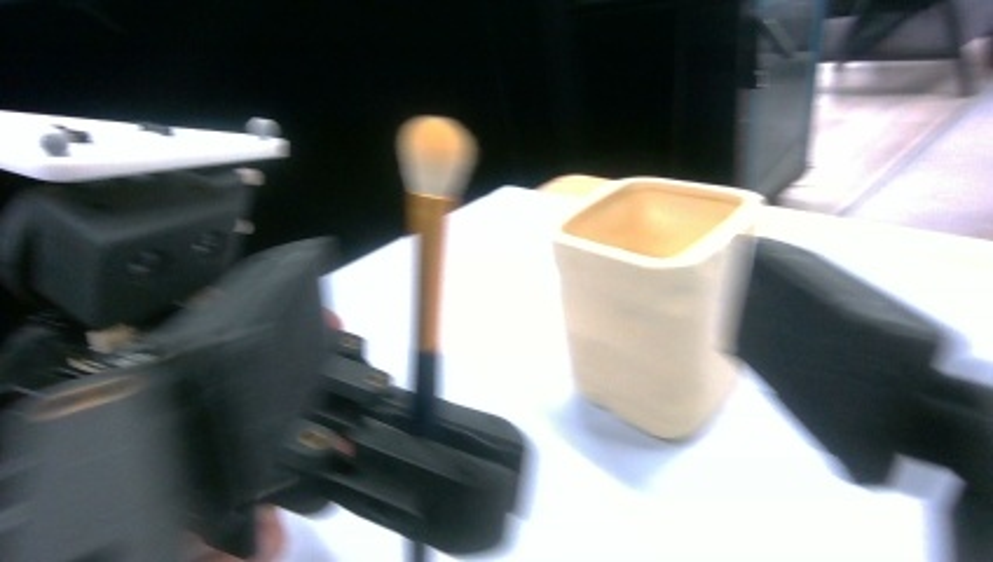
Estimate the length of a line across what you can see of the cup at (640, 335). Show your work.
Actual size ≈ 13.2 cm
Edge pixels: (628, 421), (664, 178)
Size in the image = √((664 − 628)² + (421 − 178)²) = 246 px
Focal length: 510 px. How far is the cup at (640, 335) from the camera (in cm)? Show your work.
Depth = focal length × actual size / size in the image = 510 × 13.2 / 246 = 27.4 cm
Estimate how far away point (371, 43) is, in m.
0.963
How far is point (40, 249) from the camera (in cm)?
12.1
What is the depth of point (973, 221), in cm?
162.4
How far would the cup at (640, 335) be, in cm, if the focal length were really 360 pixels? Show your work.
Depth = focal length × actual size / size in the image = 360 × 13.2 / 246 = 19.3 cm
